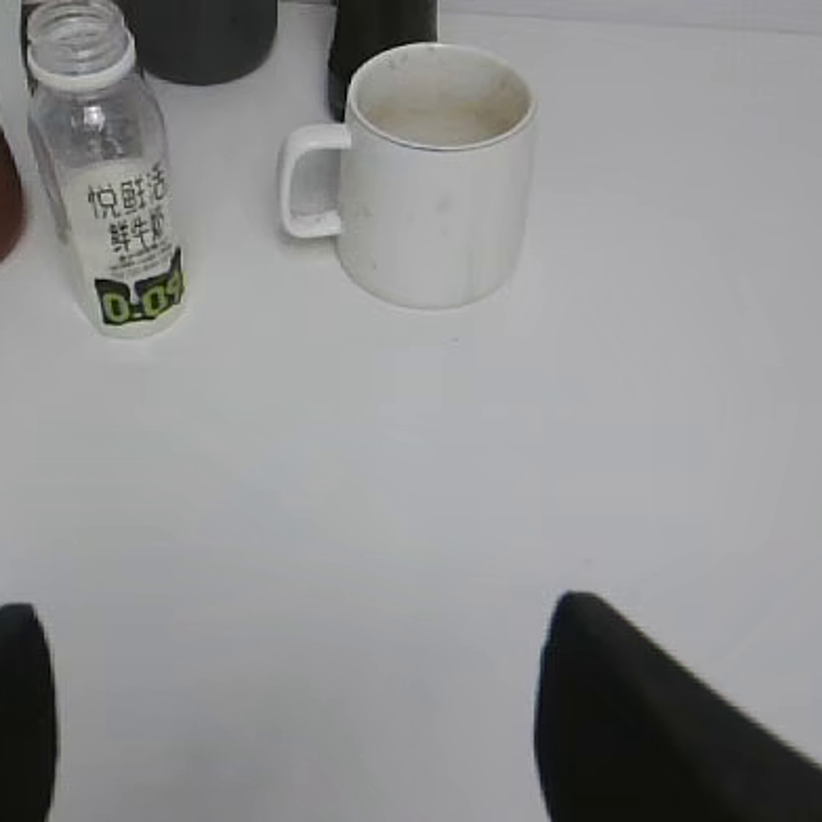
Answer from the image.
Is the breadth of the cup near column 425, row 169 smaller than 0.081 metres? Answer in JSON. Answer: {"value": false}
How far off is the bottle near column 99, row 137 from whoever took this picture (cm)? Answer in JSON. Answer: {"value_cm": 39.2}
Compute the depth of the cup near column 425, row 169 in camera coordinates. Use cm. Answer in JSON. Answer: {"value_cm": 42.8}
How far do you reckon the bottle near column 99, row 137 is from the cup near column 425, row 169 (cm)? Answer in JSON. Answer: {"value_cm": 13.2}
